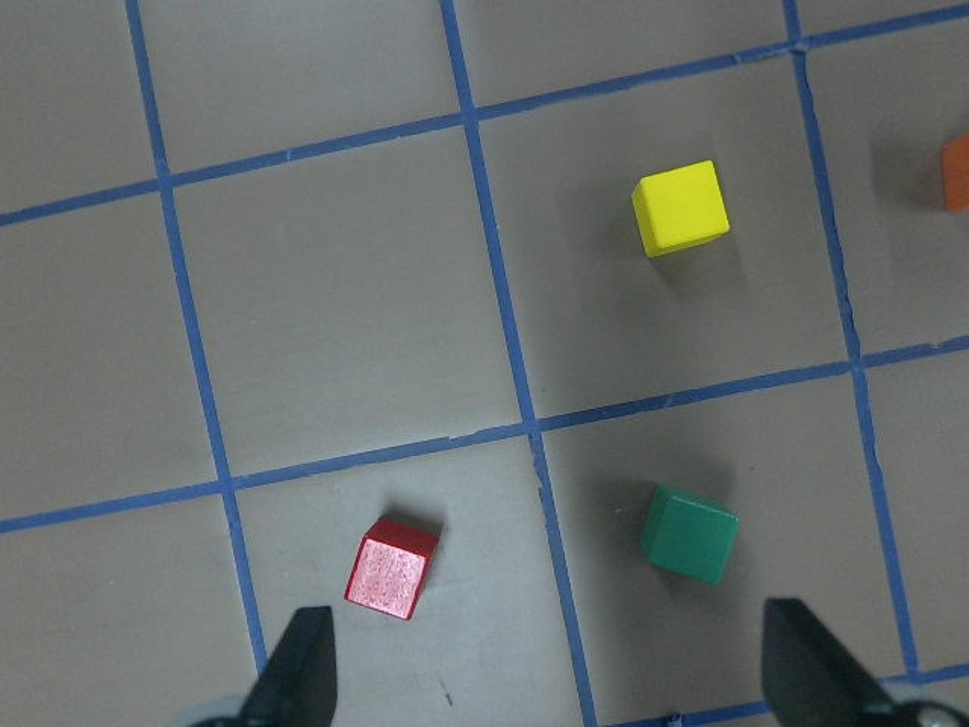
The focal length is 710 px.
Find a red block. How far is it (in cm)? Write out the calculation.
Location: (391, 564)
Opposite edges: (376, 610), (404, 526)
Apparent size = √((404 − 376)² + (610 − 526)²) = 89 px
True size ≈ 6.1 cm
Depth = focal length × true size / apparent size = 710 × 6.1 / 89 = 48.7 cm
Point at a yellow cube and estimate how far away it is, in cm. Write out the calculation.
Location: (677, 203)
Opposite edges: (669, 171), (689, 246)
Apparent size = √((689 − 669)² + (246 − 171)²) = 78 px
True size ≈ 5.1 cm
Depth = focal length × true size / apparent size = 710 × 5.1 / 78 = 46.4 cm
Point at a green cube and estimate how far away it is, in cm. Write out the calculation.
Location: (691, 530)
Opposite edges: (675, 572), (700, 497)
Apparent size = √((700 − 675)² + (572 − 497)²) = 79 px
True size ≈ 5.3 cm
Depth = focal length × true size / apparent size = 710 × 5.3 / 79 = 47.6 cm
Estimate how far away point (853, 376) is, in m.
0.514
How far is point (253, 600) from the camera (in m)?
0.548
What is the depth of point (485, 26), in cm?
50.7
